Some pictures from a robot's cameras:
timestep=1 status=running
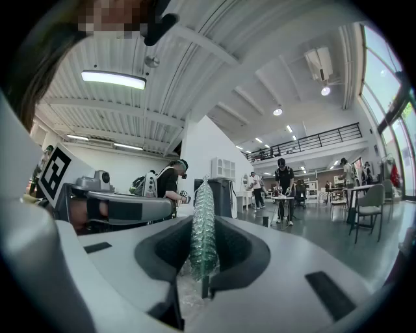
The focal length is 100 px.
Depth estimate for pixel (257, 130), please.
I'd estimate 6.07m.

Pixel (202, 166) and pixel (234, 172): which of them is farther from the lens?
Pixel (234, 172), it's more distant.

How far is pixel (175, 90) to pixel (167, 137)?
Best guess: 1.90m.

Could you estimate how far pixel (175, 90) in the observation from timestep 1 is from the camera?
1.45m.

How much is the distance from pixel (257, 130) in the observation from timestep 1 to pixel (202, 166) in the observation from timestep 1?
It comes to 5.41m.

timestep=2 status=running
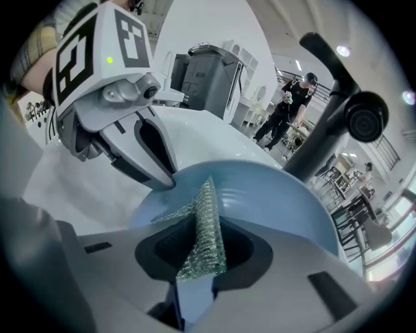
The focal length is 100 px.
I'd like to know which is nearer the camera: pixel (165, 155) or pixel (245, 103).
Pixel (165, 155) is nearer the lens.

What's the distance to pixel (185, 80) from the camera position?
It's about 0.91m away.

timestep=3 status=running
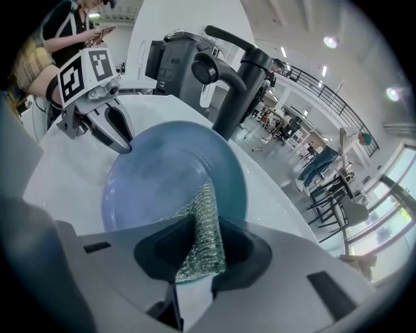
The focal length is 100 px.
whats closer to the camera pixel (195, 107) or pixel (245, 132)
I'd say pixel (195, 107).

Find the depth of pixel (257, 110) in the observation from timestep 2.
Pixel (257, 110) in the observation from timestep 2 sits about 2.42m away.

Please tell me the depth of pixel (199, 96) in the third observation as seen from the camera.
It's about 1.00m away.

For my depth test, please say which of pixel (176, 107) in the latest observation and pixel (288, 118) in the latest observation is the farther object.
Pixel (288, 118) in the latest observation is farther.

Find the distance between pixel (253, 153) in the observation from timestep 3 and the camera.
Its depth is about 1.42m.

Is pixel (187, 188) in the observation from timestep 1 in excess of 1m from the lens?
yes

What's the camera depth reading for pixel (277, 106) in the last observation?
3.42m from the camera.

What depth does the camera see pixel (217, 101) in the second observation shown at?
Around 0.91m.

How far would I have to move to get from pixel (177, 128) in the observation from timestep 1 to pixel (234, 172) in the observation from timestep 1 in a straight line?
It comes to 2.43m.

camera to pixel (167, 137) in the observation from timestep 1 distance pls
Its depth is about 3.14m.

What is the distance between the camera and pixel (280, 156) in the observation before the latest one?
Close to 1.84m.

